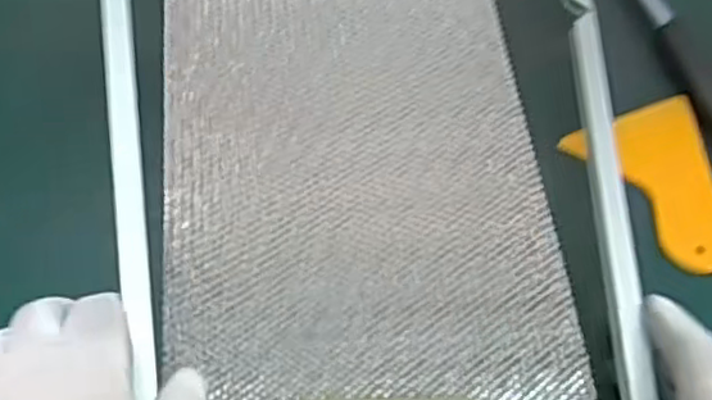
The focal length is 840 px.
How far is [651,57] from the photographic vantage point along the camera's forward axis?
0.53 meters

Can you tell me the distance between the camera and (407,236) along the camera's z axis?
44.6 centimetres

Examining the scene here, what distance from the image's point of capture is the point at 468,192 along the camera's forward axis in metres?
0.46

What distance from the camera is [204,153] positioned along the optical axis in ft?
1.48

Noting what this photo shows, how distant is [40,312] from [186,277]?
8.6cm

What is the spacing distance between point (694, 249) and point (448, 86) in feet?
0.53

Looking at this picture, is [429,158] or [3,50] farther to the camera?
[3,50]

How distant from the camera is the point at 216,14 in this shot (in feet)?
1.64

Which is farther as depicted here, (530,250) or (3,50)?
(3,50)

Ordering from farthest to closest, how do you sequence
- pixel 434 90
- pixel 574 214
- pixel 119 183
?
pixel 434 90 > pixel 574 214 > pixel 119 183

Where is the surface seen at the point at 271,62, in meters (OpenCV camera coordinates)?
(-0.050, -0.082, 0.495)

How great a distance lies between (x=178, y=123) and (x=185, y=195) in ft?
0.15

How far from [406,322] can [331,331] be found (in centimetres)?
3.8

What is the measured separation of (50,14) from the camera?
1.811 ft

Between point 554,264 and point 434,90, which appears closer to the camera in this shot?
point 554,264

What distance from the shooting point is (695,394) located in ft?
1.14

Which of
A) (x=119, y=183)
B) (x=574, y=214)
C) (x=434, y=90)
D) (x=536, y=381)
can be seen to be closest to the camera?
(x=119, y=183)

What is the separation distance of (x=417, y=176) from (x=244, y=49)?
0.420 feet

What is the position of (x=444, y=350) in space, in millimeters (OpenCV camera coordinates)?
(42, 73, 411)

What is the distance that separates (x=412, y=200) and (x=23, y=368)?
0.23m

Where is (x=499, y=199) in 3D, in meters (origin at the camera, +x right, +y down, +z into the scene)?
(0.076, 0.000, 0.456)

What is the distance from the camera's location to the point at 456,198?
45.9 cm

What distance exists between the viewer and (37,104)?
525 millimetres
